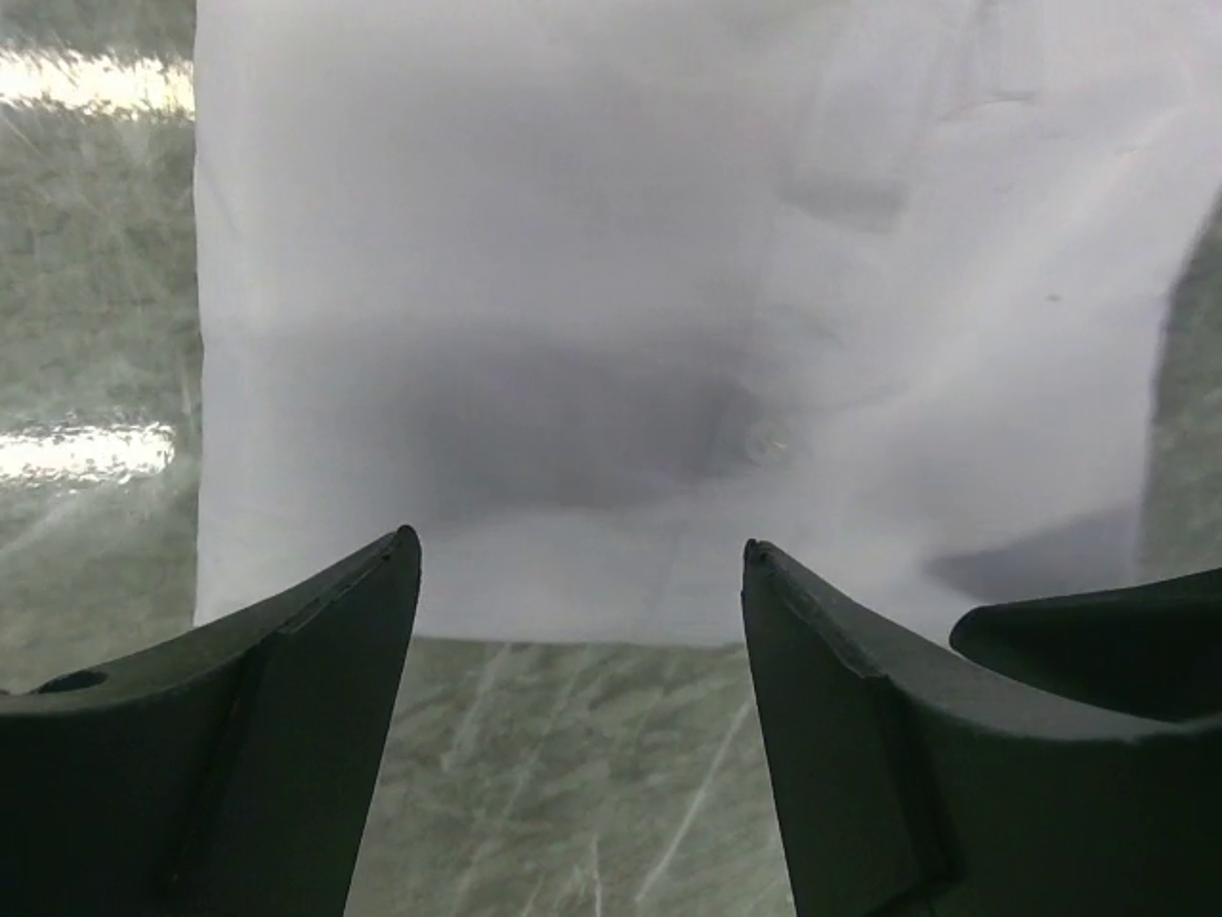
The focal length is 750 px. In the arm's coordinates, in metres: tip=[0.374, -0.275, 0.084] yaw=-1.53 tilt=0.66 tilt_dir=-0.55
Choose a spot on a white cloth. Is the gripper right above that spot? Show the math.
White cloth: pixel (592, 291)
Going straight down, the gripper lands at: (504, 463)
Gap right in the picture ≈ 0.023 m
Gap up in the picture ≈ 0.045 m
Picture right, in the arm's axes = (cos(yaw), sin(yaw)) = (cos(-1.53), sin(-1.53)) = (0.041, -0.999)
Picture up, in the arm's axes = (-sin(yaw), cos(yaw)) = (0.999, 0.041)
Move = gap right * picture right + gap up * picture up = 0.023 * (0.041, -0.999) + 0.045 * (0.999, 0.041) = (0.046, -0.021) m
Goal = tip + move = (0.374, -0.275) + (0.046, -0.021) = (0.420, -0.296) m
Distance to move = sqrt(0.046^2 + (-0.021)^2) = 0.051 m
Lined up (within 0.02 m)? 0.051 >= 0.02, so no
